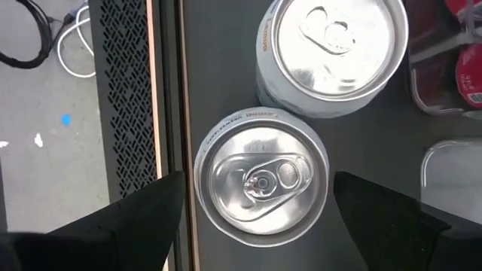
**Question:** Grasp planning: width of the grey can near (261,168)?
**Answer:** It measures about 0.053 meters.

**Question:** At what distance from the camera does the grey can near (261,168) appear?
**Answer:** 0.094 meters.

